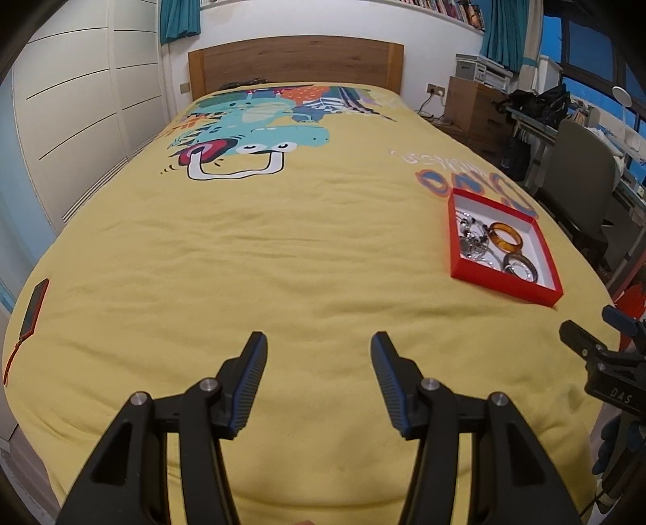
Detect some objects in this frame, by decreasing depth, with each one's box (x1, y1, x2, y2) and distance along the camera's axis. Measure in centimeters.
wooden drawer cabinet: [435, 124, 504, 166], 145.4 cm
black bag: [499, 137, 531, 182], 125.4 cm
wooden drawer cabinet: [445, 77, 513, 142], 125.0 cm
amber bangle: [488, 222, 523, 253], 34.2 cm
dark brown bangle: [502, 252, 538, 283], 31.3 cm

